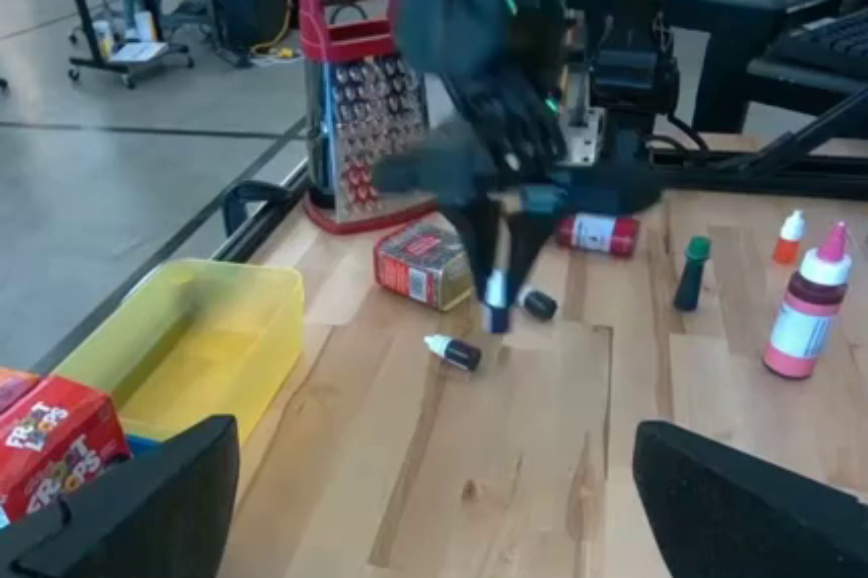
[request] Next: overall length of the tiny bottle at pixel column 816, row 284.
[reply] Approx. 10.2 centimeters.
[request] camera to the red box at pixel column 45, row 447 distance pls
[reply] Approx. 30.6 centimeters.
